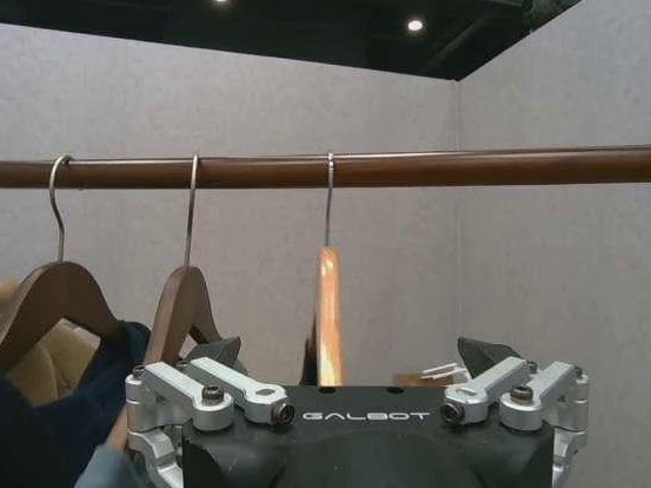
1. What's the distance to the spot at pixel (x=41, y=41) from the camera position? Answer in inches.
The camera is 71 in from the spot at pixel (x=41, y=41).
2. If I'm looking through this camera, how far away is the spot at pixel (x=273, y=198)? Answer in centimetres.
204 cm from the camera.
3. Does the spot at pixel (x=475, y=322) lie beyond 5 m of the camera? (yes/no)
no
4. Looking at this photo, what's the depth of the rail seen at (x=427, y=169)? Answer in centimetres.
Roughly 31 cm from the viewpoint.
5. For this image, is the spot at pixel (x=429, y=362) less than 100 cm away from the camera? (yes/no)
no
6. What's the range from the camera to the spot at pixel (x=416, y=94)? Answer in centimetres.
It's roughly 221 cm from the lens.
